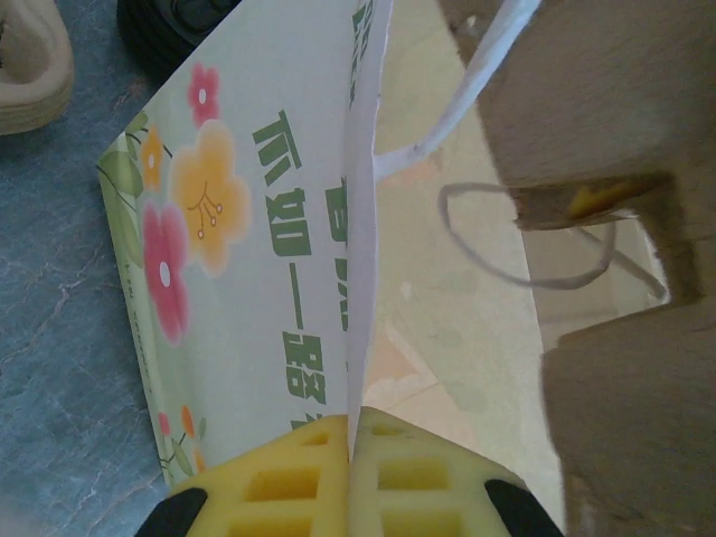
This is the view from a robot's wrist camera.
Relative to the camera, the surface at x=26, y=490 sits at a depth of 9 in.
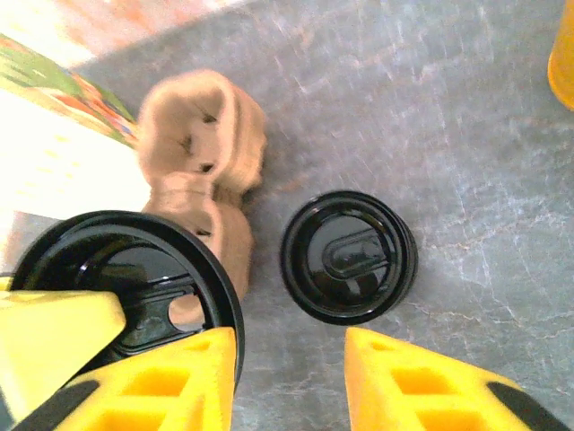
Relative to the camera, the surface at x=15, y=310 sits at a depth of 4 in.
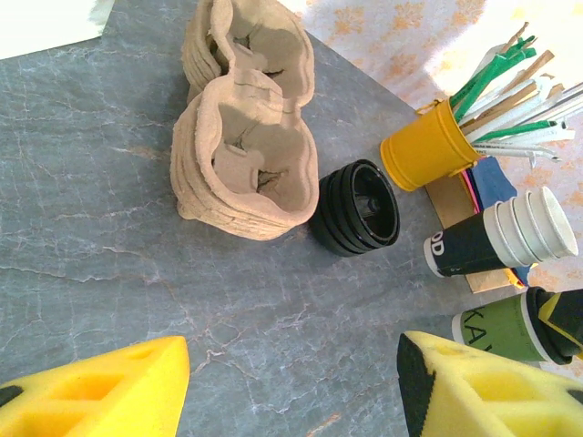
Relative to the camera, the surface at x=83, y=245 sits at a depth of 9 in.
